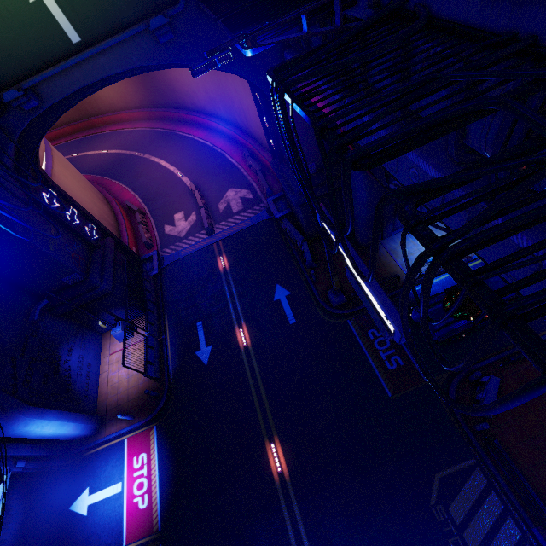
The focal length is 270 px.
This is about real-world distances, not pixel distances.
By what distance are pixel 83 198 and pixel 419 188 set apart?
23974 mm

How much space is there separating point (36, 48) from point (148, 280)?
45.9 ft

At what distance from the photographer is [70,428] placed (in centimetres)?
1393

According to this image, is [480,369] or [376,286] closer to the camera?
[376,286]

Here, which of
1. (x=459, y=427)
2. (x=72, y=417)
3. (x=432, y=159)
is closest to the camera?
(x=432, y=159)

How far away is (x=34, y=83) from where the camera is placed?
330 inches

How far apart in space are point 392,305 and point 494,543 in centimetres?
973

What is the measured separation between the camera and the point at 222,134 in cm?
2992

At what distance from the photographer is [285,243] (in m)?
19.1

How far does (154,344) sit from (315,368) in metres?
9.94

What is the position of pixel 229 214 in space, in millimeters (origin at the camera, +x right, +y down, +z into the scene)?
(-3626, -4823, 22531)

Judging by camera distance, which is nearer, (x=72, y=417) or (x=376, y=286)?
(x=376, y=286)

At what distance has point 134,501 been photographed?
42.9 feet

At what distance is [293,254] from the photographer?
18.4 metres

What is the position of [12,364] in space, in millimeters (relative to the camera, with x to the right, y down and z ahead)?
(-12187, 4288, 12766)

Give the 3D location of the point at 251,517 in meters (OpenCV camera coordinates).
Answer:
(-0.92, 10.32, 11.52)

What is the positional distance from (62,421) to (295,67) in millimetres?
17723

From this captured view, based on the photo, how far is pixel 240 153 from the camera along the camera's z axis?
88.1ft

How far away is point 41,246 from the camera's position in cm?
1344

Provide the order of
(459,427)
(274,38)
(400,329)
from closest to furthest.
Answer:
(274,38)
(400,329)
(459,427)

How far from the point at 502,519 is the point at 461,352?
5848 mm

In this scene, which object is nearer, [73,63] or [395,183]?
[73,63]

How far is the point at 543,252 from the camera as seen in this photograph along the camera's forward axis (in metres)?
3.81
